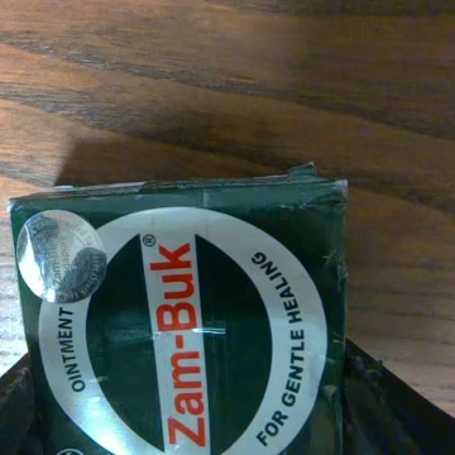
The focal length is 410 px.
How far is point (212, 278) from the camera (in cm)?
7.2
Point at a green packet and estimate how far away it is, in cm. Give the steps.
Location: (183, 278)
Endpoints: (23, 315), (344, 309)
Span in pixels = √((344 - 23)² + (315 - 309)²) = 321 px
Actual span ≈ 5.8 cm
Depth = focal length · actual span / span in pixels = 410 · 5.8 / 321 = 7.4 cm
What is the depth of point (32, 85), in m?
0.095
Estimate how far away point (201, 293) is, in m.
0.073
